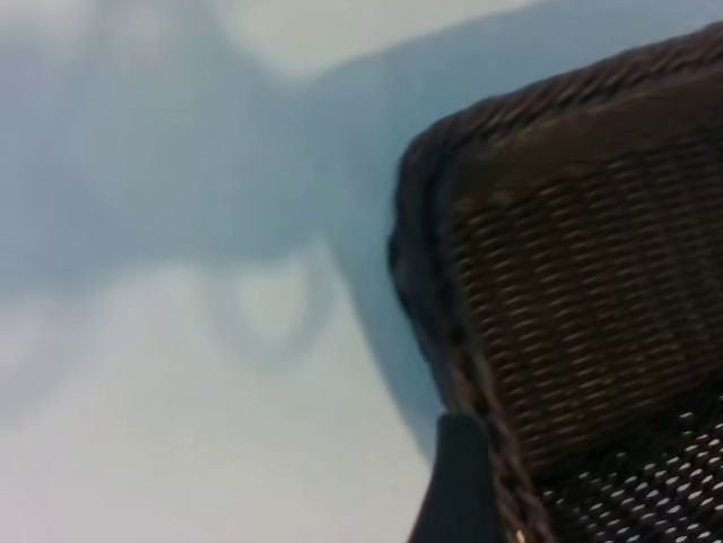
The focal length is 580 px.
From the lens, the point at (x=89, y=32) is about 0.237 m away.
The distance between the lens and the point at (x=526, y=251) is 0.304 m.
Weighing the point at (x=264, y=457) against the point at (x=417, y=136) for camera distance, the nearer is the point at (x=264, y=457).
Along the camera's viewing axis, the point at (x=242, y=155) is 0.251 m out.
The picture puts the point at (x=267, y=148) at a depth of 0.255 m.
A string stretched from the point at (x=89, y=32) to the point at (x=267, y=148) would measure 0.083 m.
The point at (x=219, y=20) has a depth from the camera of 0.257 m.
